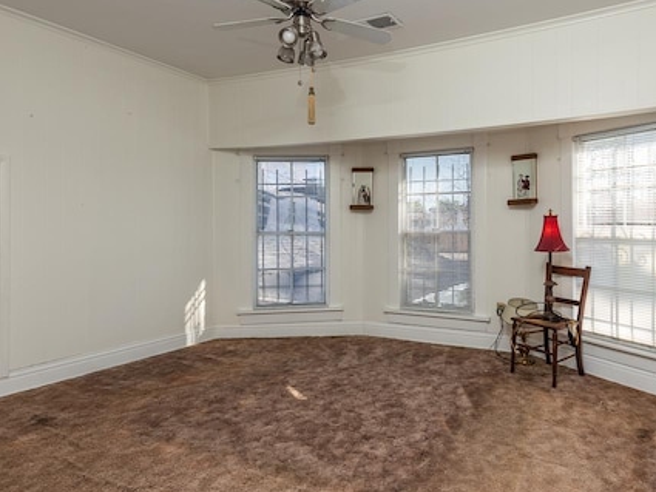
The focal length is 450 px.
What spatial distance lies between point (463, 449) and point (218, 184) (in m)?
4.03

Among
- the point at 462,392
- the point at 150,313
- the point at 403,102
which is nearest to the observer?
the point at 462,392

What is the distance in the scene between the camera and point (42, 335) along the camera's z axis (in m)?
4.03

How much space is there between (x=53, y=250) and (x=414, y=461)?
3421mm

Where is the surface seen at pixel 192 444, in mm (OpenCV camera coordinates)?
(-774, 1171, 2761)

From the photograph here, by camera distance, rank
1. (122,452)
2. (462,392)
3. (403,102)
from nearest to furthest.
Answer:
(122,452) < (462,392) < (403,102)

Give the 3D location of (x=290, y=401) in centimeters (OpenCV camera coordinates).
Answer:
(-25, 115, 334)

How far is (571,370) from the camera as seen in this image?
11.9 ft

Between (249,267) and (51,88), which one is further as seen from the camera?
(249,267)

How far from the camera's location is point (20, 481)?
2500 mm

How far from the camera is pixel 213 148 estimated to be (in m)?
5.34

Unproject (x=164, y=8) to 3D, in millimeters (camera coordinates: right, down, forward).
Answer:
(-1194, -1783, 3586)

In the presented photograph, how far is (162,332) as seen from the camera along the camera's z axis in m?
4.91

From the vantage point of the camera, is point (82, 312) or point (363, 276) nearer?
point (82, 312)

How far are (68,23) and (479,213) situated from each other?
3.96m

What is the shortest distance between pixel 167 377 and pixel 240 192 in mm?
2216

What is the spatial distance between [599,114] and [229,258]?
4.05 meters

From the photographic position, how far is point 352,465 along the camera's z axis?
2.40 meters

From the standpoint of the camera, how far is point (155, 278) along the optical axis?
15.9 feet

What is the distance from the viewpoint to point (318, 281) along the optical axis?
540cm

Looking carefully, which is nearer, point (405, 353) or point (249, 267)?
point (405, 353)

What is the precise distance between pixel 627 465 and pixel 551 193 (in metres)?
2.48

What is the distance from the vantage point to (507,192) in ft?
14.2
